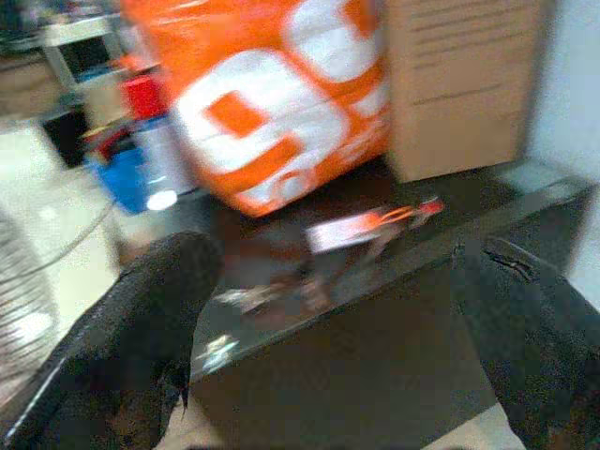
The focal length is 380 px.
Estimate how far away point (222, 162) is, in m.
0.478
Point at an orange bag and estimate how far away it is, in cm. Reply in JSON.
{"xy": [281, 94], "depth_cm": 44.9}
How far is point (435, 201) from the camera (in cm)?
49.5
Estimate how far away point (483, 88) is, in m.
0.465
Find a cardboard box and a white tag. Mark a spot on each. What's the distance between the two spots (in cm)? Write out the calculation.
Cardboard box: at (459, 81), depth ~ 45.5 cm
White tag: at (334, 232), depth ~ 47.2 cm
Offset in the image plane ~ 23.4 cm
Depth offset = 47.2 - 45.5 = 1.7 cm
Straight-line distance = sqrt(offset in the image plane**2 + depth offset**2) = sqrt(23.4**2 + 1.7**2) = 23.5 cm
